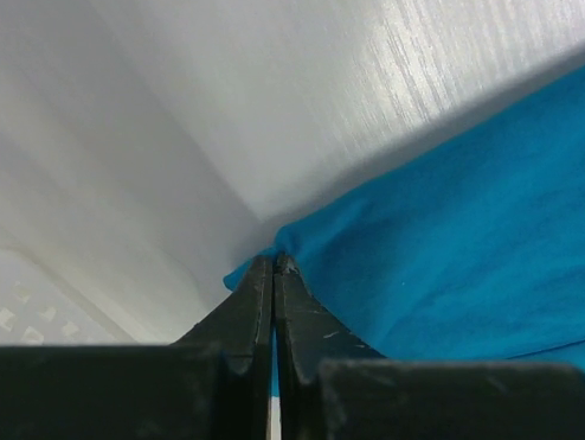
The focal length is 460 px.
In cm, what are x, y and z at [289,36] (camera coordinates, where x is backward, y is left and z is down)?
(-11.8, 0.1, -4.7)

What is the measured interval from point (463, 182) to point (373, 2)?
0.186ft

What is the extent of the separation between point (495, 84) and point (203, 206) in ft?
0.30

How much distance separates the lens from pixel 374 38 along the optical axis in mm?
118

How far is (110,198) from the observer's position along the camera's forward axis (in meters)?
0.15

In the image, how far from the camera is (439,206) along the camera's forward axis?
0.14m

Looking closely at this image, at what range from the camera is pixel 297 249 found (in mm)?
151

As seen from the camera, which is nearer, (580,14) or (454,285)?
(580,14)

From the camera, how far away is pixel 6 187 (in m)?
0.15

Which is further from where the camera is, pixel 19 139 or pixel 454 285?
pixel 454 285

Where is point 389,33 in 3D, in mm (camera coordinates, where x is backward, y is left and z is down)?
(-117, -25, -47)

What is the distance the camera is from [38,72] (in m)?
0.12

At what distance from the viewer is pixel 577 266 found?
156 mm

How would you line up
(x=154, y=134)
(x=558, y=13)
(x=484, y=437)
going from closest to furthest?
(x=484, y=437), (x=558, y=13), (x=154, y=134)

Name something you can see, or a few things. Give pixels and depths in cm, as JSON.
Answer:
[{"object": "teal cloth", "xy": [480, 220], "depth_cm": 14.4}]

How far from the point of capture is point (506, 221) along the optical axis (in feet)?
0.48

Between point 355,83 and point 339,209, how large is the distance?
3.9cm

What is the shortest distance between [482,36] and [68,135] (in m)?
0.12
